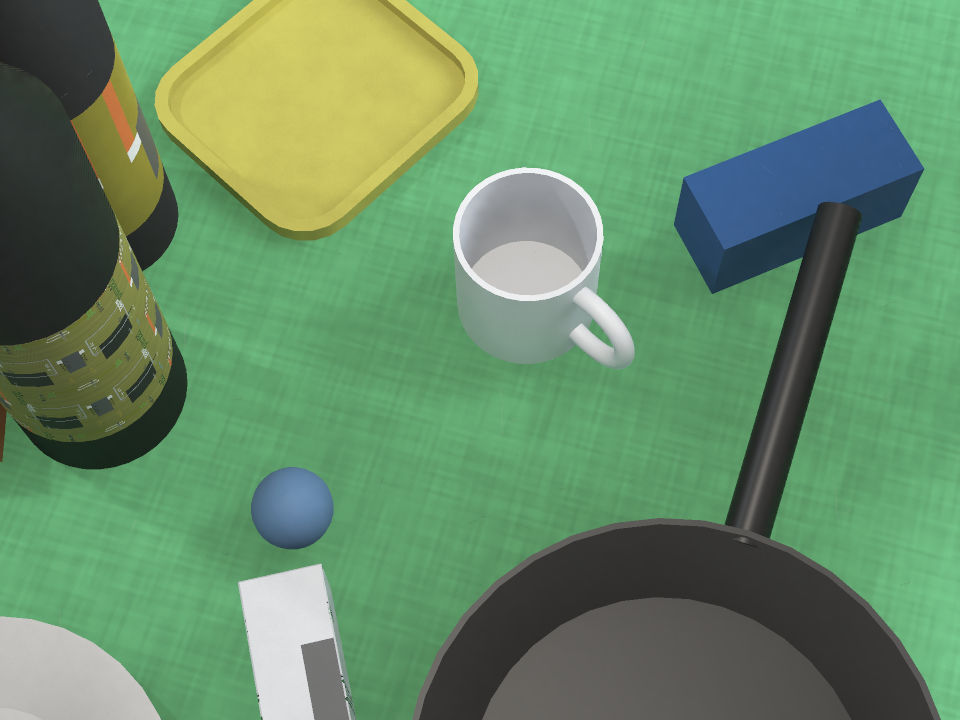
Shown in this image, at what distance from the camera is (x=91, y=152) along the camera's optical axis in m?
0.723

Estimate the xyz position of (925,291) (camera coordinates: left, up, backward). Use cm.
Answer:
(-23.4, 3.6, -82.1)

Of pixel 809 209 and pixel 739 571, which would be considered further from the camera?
pixel 809 209

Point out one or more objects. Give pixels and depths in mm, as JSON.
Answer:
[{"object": "ball", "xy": [292, 508], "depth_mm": 739}, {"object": "block", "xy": [786, 190], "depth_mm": 789}]

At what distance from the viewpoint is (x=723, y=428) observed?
79.3 centimetres

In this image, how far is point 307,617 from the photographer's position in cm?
71.0

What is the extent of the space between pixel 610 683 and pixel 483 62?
1.168ft

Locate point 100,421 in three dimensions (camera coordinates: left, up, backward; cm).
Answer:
(17.8, -2.9, -73.6)

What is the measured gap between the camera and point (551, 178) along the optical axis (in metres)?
0.767

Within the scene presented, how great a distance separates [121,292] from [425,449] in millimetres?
188

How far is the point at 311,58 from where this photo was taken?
2.889ft

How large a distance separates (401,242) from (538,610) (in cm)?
21.8

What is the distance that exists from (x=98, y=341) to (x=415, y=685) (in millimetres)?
221

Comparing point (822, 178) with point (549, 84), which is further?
point (549, 84)

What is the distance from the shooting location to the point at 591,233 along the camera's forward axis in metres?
0.774

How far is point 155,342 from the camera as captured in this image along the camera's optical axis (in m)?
0.734

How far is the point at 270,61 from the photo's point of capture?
0.880 meters

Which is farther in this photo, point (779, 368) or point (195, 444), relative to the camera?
point (195, 444)
